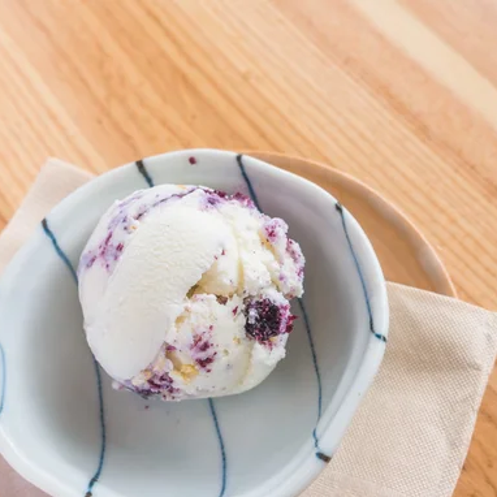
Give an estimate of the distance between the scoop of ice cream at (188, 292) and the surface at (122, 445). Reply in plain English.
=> The segment joining the scoop of ice cream at (188, 292) and the surface at (122, 445) has a length of 53 millimeters.
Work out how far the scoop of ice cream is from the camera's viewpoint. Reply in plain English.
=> The z-distance from the camera to the scoop of ice cream is 255 millimeters.
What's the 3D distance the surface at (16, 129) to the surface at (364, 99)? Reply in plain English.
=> Straight-line distance, the surface at (16, 129) to the surface at (364, 99): 129 millimeters.
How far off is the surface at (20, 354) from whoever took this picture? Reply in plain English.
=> The surface at (20, 354) sits 259 millimeters from the camera.
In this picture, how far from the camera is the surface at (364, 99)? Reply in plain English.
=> The estimated depth of the surface at (364, 99) from the camera is 343 millimeters.
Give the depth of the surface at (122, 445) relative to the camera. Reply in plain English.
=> The camera is separated from the surface at (122, 445) by 272 millimeters.
